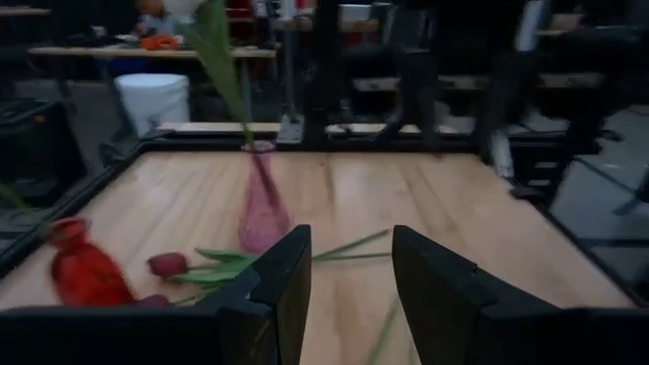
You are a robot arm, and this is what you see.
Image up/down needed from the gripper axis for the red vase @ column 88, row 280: Down.
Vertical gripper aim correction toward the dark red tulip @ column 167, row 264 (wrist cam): Down.
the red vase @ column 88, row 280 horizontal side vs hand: Left.
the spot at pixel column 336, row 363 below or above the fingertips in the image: Below.
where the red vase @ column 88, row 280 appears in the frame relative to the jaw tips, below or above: Below.
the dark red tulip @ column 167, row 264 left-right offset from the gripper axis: Left 190 millimeters.
